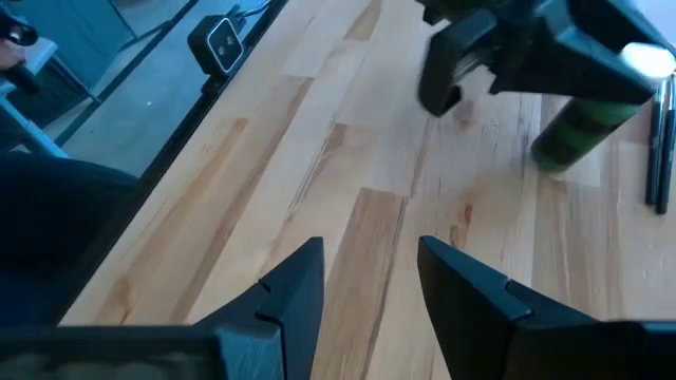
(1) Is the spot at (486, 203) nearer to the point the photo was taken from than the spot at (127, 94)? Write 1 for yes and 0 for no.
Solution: 1
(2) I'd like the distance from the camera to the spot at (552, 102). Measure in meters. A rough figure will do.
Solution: 0.30
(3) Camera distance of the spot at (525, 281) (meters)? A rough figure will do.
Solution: 0.23
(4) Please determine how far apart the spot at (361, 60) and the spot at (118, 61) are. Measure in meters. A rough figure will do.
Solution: 2.06
